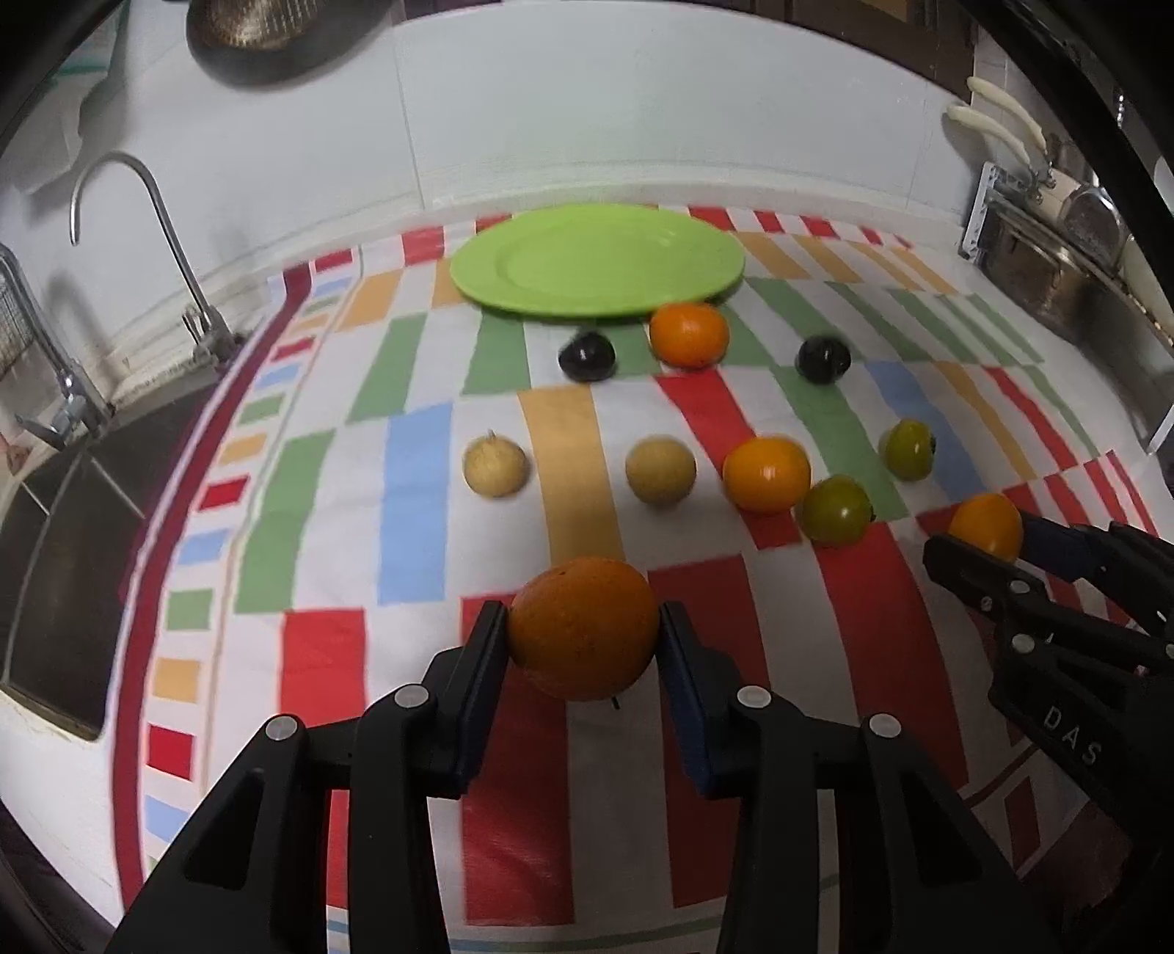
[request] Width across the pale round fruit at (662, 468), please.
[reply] 27 mm
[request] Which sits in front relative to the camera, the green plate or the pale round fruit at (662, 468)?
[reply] The pale round fruit
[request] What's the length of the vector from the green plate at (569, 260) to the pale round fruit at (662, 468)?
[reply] 233 mm
